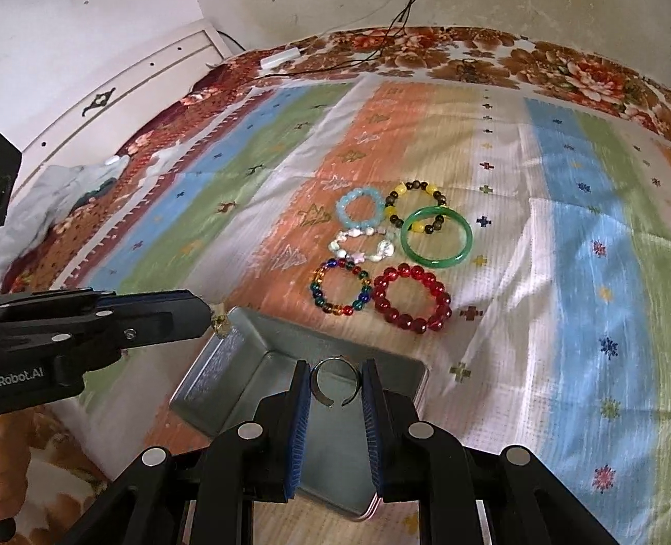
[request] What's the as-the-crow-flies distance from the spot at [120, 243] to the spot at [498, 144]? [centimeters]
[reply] about 61.3 cm
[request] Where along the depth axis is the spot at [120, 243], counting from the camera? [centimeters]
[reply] about 43.7 cm
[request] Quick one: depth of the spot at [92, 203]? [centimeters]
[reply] about 56.6 cm
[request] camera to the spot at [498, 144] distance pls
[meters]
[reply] about 0.400 m
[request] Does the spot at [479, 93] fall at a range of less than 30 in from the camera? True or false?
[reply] true
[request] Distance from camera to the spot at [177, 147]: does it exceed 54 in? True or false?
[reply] false
